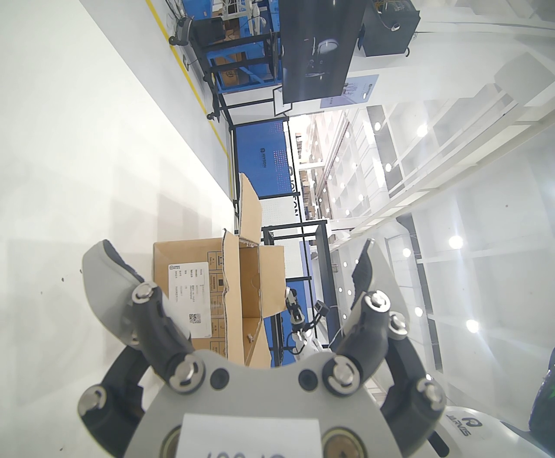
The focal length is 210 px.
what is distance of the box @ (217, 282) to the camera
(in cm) 36
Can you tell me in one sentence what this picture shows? A gripper's open fingers frame an open cardboard box on a white surface, in a bright indoor space with blue panels, dark metal frames and ceiling lights, all seen turned on its side.
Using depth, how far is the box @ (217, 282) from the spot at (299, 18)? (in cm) 269
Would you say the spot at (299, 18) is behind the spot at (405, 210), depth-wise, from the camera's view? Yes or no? no
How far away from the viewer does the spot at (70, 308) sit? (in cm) 22
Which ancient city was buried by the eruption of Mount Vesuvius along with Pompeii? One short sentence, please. Herculaneum was buried along with Pompeii in AD 79.
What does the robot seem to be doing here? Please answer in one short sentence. It seems to be reaching toward an open cardboard box, perhaps to handle it or something in it.
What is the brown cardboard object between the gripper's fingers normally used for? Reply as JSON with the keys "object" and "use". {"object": "cardboard box", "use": "packing, storing and shipping goods"}
